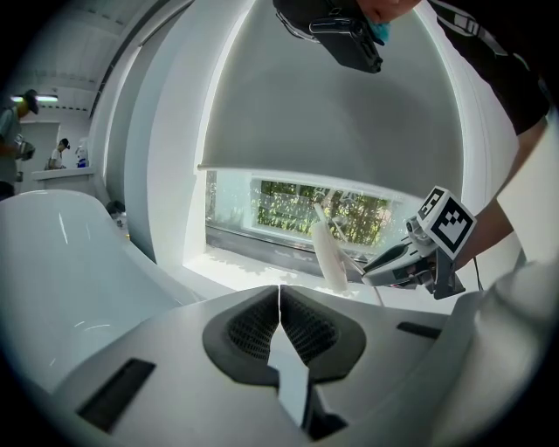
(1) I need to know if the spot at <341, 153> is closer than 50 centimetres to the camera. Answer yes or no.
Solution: Yes.
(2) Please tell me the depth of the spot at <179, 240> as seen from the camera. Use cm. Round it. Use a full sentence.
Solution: Seen from the camera, the spot at <179, 240> lies at a depth of 34 centimetres.
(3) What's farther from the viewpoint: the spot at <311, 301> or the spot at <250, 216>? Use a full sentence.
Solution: Measured from the camera, the farther of the spot at <311, 301> and the spot at <250, 216> is the spot at <250, 216>.
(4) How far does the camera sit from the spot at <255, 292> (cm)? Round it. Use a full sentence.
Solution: Relative to the camera, the spot at <255, 292> sits at a depth of 8 centimetres.
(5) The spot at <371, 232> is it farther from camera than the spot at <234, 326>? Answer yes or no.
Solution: Yes.
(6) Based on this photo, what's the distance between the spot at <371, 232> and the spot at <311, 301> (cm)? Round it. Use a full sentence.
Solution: The real-world distance between the spot at <371, 232> and the spot at <311, 301> is approximately 62 centimetres.
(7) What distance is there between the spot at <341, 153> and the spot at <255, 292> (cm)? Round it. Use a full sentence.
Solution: The estimated distance from the spot at <255, 292> to the spot at <341, 153> is 31 centimetres.
